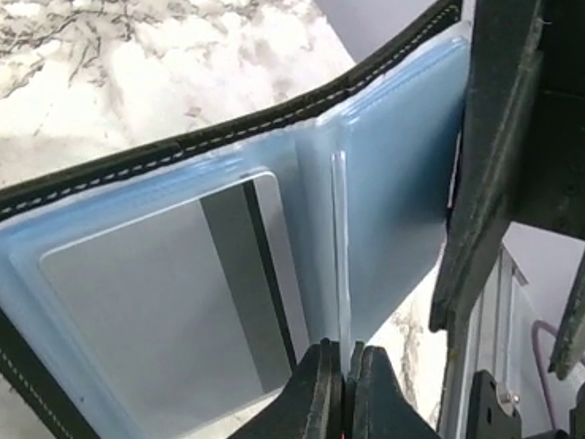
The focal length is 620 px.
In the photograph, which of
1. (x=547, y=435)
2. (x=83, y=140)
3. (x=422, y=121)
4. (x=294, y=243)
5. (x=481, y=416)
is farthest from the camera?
(x=481, y=416)

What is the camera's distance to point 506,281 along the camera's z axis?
0.639m

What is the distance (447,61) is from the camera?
17.3 centimetres

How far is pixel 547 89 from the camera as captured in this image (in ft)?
0.646

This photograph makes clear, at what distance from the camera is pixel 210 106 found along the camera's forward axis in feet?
1.216

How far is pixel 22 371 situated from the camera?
0.495 feet

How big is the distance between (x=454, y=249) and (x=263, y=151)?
2.33 inches

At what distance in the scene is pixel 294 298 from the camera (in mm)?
166

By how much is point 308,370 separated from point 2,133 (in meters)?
0.185

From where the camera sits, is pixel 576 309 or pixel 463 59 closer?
pixel 576 309

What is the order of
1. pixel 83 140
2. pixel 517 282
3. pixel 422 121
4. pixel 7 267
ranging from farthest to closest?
pixel 517 282 > pixel 83 140 > pixel 422 121 > pixel 7 267

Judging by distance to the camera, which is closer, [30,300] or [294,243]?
[30,300]

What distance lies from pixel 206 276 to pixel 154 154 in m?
0.031

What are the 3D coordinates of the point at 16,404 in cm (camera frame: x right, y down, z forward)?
(-9.0, 6.1, 21.2)

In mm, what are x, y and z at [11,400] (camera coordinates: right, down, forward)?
(-91, 60, 212)

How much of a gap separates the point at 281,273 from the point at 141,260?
0.035 meters

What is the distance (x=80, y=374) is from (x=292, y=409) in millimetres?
70

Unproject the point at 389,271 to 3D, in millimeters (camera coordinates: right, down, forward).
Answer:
(31, 17, 198)

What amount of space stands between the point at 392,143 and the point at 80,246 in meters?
0.084

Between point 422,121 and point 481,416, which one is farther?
point 481,416

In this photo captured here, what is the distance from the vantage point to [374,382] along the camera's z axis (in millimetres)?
114

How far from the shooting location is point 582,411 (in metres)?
0.377

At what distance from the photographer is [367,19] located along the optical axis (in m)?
0.582
